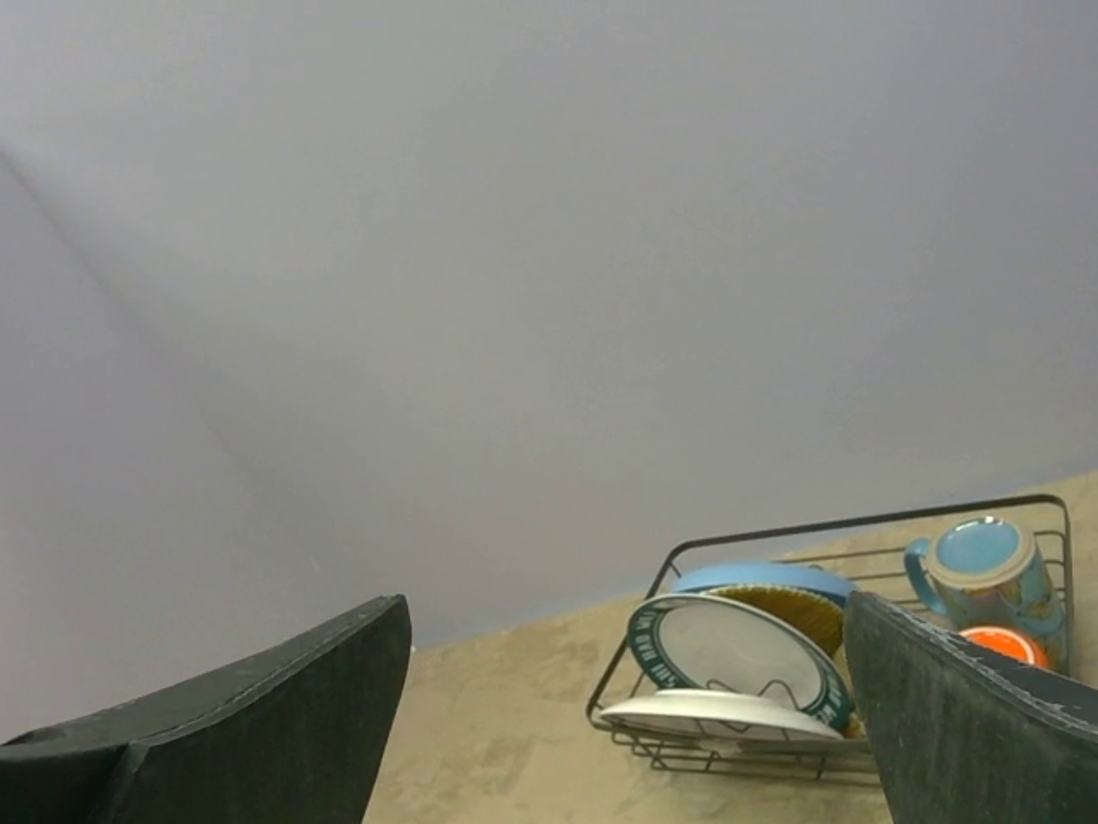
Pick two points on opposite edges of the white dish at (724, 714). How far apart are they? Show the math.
Physical span ≈ 16.2 cm
Edges: (612, 705), (826, 724)
Apparent span = √((826 − 612)² + (724 − 705)²) = 215 px
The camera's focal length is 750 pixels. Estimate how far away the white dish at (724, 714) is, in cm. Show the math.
Depth = focal length × physical span ÷ apparent span = 750 × 16.2 ÷ 215 = 56.5 cm
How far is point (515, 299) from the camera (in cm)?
86.1
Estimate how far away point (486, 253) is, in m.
0.84
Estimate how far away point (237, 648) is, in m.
1.01
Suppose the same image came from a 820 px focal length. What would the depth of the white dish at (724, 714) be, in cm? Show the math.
Depth = focal length × physical span ÷ apparent span = 820 × 16.2 ÷ 215 = 61.8 cm
